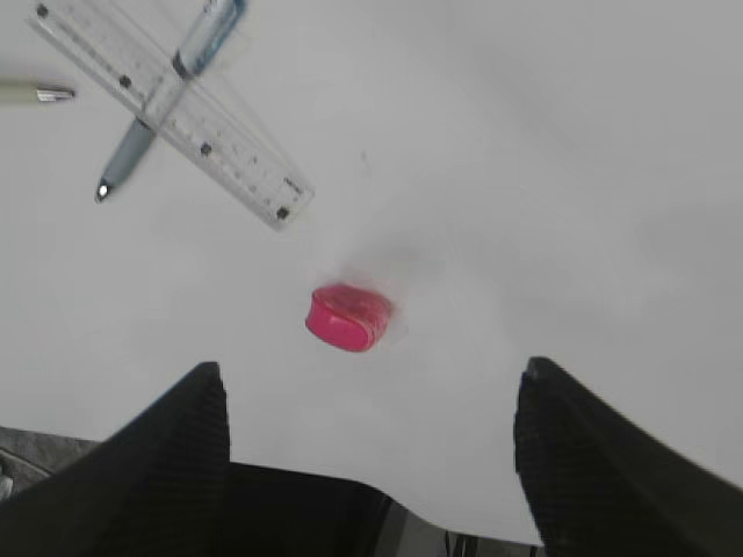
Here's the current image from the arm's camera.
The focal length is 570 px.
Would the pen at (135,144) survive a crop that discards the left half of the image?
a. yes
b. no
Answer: b
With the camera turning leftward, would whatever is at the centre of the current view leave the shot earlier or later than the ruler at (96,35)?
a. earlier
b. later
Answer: a
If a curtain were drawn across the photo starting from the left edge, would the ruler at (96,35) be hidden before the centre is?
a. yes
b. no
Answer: a
